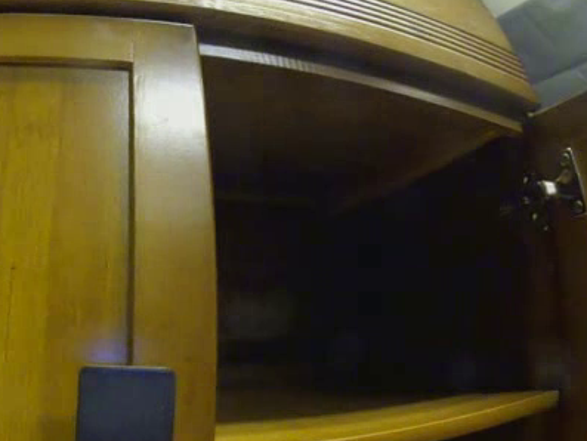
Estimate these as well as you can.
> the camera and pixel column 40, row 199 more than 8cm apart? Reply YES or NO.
YES
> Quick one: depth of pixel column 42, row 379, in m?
0.14m
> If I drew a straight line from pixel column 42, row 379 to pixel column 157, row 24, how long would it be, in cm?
19cm
